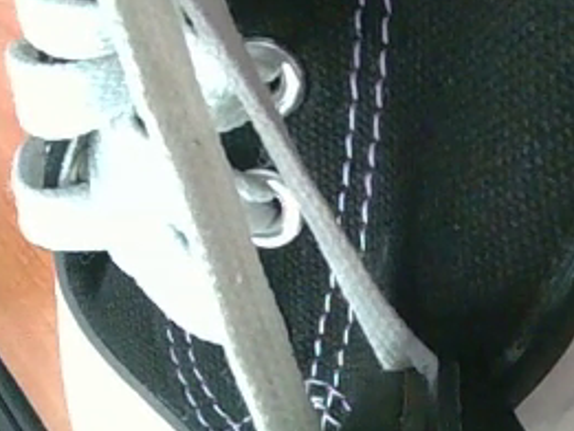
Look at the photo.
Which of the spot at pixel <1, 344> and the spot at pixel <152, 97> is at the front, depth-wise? The spot at pixel <152, 97>
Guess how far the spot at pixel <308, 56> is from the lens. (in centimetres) Roughly 10.1 cm
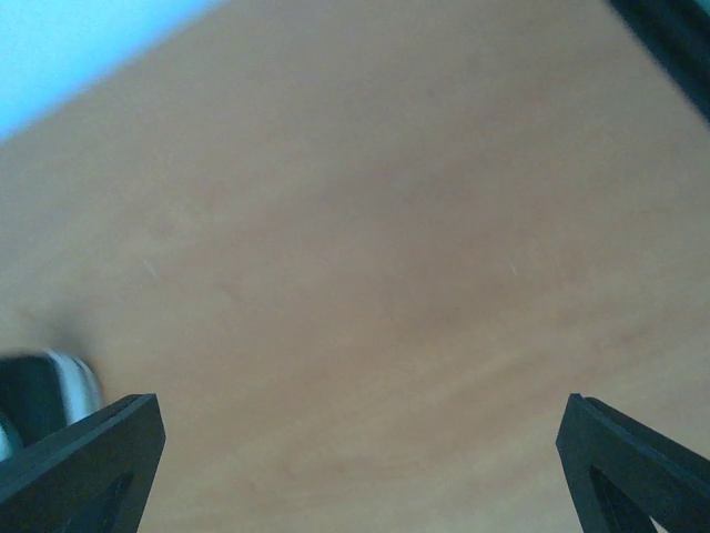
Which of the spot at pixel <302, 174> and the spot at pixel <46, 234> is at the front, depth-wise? The spot at pixel <302, 174>
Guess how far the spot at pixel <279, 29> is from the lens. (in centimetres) Roughly 35.0 cm
